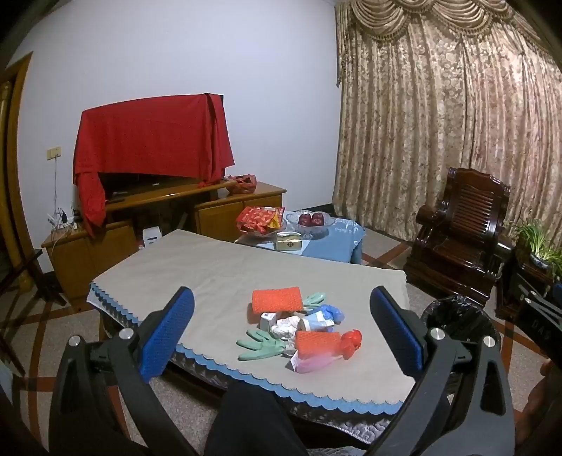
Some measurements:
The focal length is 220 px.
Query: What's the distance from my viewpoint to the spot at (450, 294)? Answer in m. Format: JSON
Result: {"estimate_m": 1.188}
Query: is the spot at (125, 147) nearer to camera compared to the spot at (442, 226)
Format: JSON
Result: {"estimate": true}
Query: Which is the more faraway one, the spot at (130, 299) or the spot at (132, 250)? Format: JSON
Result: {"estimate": "spot at (132, 250)"}
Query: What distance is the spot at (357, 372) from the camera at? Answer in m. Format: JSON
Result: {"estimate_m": 0.425}
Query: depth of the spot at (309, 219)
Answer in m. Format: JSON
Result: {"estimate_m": 1.191}
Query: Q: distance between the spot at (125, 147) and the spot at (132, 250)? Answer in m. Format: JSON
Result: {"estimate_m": 0.729}
